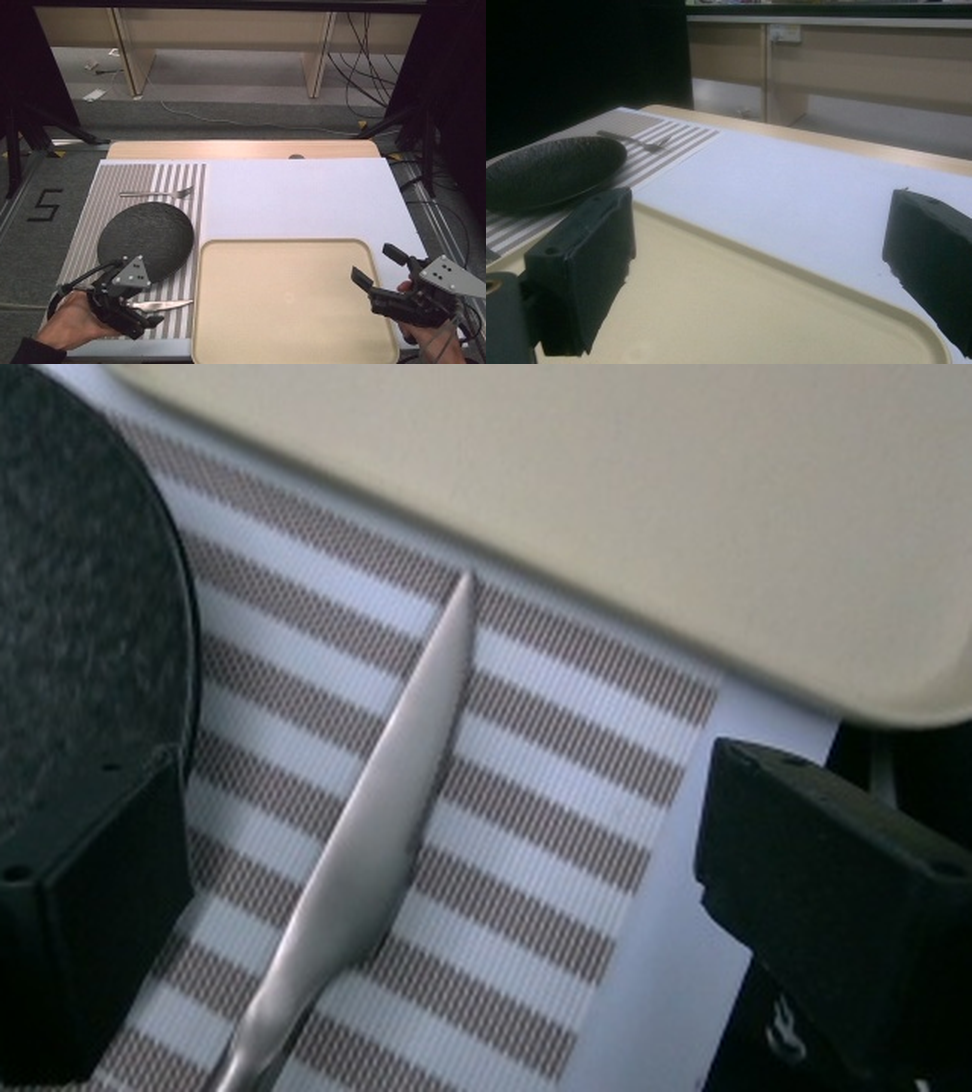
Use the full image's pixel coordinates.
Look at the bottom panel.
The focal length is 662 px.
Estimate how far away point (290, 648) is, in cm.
17.7
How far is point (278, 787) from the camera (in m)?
0.169
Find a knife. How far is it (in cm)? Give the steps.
Location: (386, 804)
Endpoints: (335, 829), (412, 867)
Span in pixels = √((412 - 335)² + (867 - 829)²) = 86 px
True span ≈ 2.1 cm
Depth = focal length · true span / span in pixels = 662 · 2.1 / 86 = 16.2 cm
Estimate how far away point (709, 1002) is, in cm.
15.4
